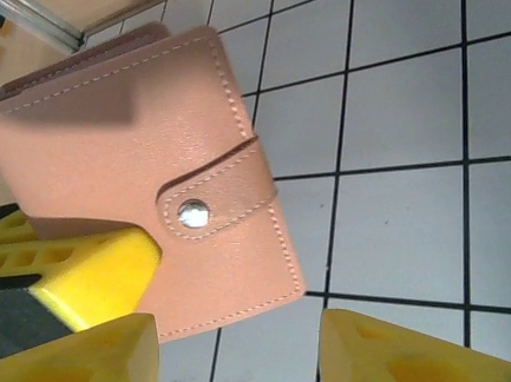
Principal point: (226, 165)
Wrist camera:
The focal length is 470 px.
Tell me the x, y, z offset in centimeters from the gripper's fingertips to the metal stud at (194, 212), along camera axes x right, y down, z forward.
(-1.2, -1.9, 5.4)
